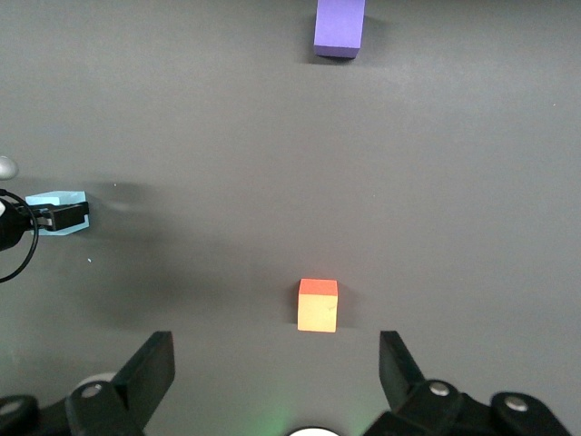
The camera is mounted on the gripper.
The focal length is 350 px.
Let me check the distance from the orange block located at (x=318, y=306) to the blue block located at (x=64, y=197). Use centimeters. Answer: Somewhere around 44.3 centimetres.
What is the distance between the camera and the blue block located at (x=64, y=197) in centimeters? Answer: Depth: 55.9 centimetres.
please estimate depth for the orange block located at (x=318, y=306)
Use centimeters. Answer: It's roughly 56.2 centimetres from the lens.
